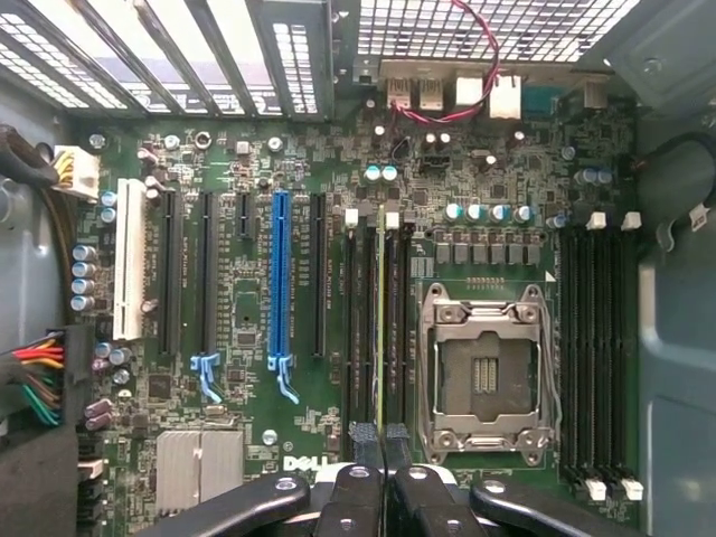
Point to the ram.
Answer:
(380, 326)

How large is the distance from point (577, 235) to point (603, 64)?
9.0cm

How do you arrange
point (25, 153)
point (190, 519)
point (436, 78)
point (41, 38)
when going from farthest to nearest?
point (436, 78) → point (25, 153) → point (41, 38) → point (190, 519)

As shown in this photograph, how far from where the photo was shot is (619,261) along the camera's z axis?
25.3 centimetres

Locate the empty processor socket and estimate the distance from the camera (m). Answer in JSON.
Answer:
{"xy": [488, 375], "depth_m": 0.249}

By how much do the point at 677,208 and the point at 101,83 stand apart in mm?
296

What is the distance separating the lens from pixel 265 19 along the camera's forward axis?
155mm

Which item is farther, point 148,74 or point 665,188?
point 665,188

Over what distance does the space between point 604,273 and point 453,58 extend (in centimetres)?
14.6

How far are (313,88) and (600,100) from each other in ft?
0.503

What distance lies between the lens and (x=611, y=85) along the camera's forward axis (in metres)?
0.240

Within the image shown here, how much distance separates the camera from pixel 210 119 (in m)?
0.250

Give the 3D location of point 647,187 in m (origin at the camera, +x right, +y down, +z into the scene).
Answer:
(0.166, -0.049, 0.249)

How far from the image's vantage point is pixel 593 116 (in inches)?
10.09

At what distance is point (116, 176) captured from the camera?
246 mm

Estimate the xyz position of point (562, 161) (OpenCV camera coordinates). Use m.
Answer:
(0.120, -0.066, 0.257)

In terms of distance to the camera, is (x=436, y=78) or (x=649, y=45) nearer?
(x=649, y=45)

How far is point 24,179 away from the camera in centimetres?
19.3

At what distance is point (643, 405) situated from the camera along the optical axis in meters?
0.249
